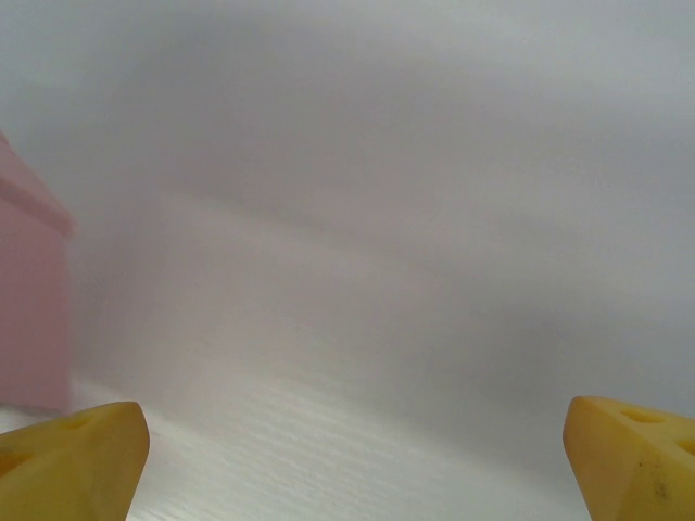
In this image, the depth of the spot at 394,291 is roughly 0.22 metres.
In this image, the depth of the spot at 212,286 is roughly 0.23 metres.
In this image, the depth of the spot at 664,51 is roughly 0.25 metres.
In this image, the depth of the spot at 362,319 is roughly 0.21 metres.
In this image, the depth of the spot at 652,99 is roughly 0.24 metres.
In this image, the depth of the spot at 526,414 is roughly 0.19 metres.
